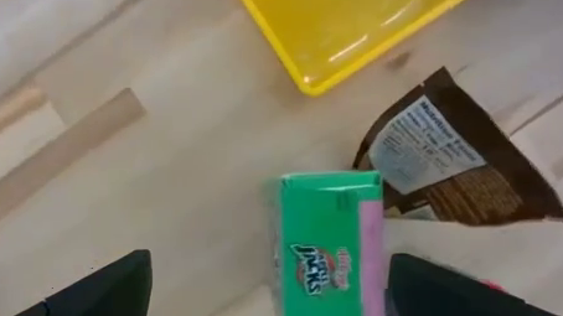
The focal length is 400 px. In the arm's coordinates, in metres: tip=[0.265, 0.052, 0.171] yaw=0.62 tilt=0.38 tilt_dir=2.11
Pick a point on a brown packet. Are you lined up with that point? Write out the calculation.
Brown packet: at (455, 158)
Spot straight below the gripper: (244, 232)
Error right in the picture ~ 0.093 m
Error up in the picture ~ 0.039 m
Picture right, in the arm's axes = (cos(yaw), sin(yaw)) = (cos(0.62), sin(0.62)) = (0.814, 0.581)
Picture up, in the arm's axes = (-sin(yaw), cos(yaw)) = (-0.581, 0.814)
Move = error right * picture right + error up * picture up = 0.093 * (0.814, 0.581) + 0.039 * (-0.581, 0.814) = (0.053, 0.086) m
Target = tip + move = (0.265, 0.052) + (0.053, 0.086) = (0.318, 0.138) m
Length of the move = sqrt(0.053**2 + 0.086**2) = 0.101 m
Lined up (within 0.02 m)? 0.101 >= 0.02, so no
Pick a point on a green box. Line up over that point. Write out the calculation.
Green box: at (330, 265)
Spot straight below the gripper: (244, 232)
Error right in the picture ~ 0.028 m
Error up in the picture ~ -0.005 m
Picture right, in the arm's axes = (cos(yaw), sin(yaw)) = (cos(0.62), sin(0.62)) = (0.814, 0.581)
Picture up, in the arm's axes = (-sin(yaw), cos(yaw)) = (-0.581, 0.814)
Move = error right * picture right + error up * picture up = 0.028 * (0.814, 0.581) + (-0.005) * (-0.581, 0.814) = (0.026, 0.012) m
Target = tip + move = (0.265, 0.052) + (0.026, 0.012) = (0.291, 0.064) m
Length of the move = sqrt(0.026**2 + 0.012**2) = 0.029 m
Lined up before the move (within 0.02 m)? 0.029 >= 0.02, so no
